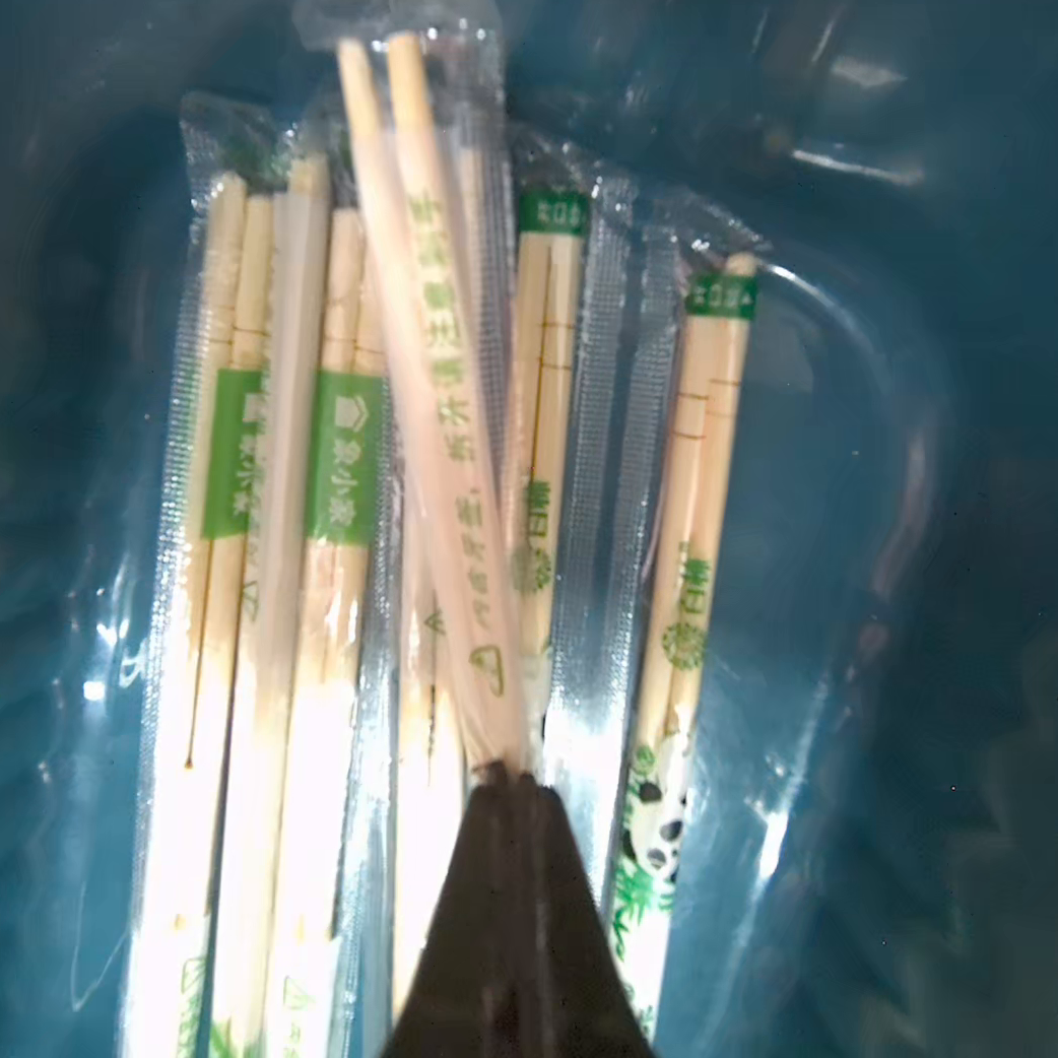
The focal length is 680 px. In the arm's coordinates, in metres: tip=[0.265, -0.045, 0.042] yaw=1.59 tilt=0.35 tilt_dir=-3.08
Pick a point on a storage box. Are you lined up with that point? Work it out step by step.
Storage box: pixel (1057, 117)
Where the gripper would land: (505, 725)
Error right in the image: about 0.052 m
Error up in the image: about 0.081 m
Image right, in the arm's axes = (cos(yaw), sin(yaw)) = (cos(1.59), sin(1.59)) = (-0.019, 1.000)
Image up, in the arm's axes = (-sin(yaw), cos(yaw)) = (-1.000, -0.019)
Move = error right * image right + error up * image up = 0.052 * (-0.019, 1.000) + 0.081 * (-1.000, -0.019) = (-0.082, 0.050) m
New position = tip + move = (0.265, -0.045) + (-0.082, 0.050) = (0.183, 0.005) m
Length of the move = sqrt((-0.082)^2 + 0.050^2) = 0.096 m
Lined up (within 0.02 m)? 0.096 >= 0.02, so no
